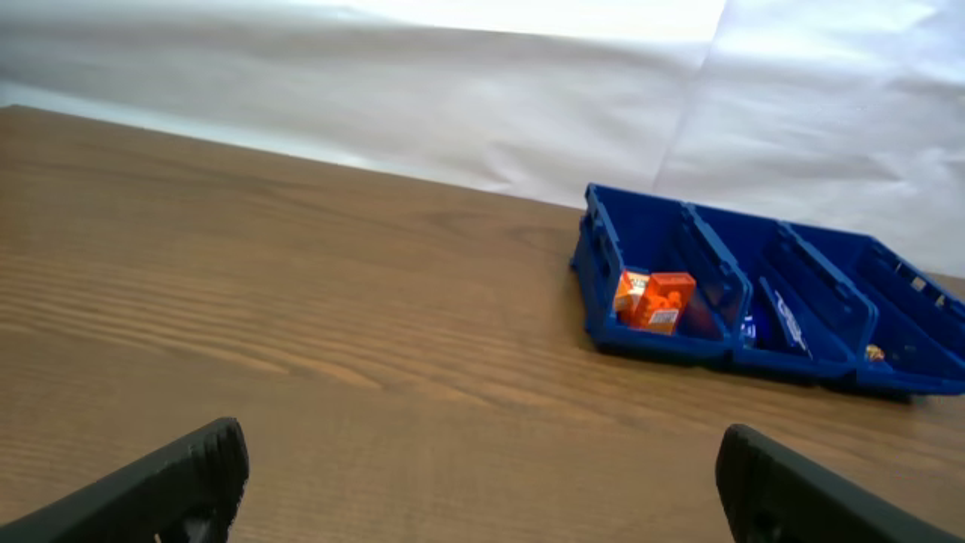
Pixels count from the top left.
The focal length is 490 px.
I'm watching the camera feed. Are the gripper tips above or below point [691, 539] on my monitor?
In the image, the gripper tips are above point [691, 539].
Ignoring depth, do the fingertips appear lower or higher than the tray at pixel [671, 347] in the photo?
The fingertips are lower in the photo.
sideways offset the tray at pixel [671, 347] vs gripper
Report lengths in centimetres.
The lateral move that lines the hand up with the tray at pixel [671, 347] is 13.8cm to the right.
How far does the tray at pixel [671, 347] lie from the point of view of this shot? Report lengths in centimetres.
The distance from the camera to the tray at pixel [671, 347] is 37.5cm.
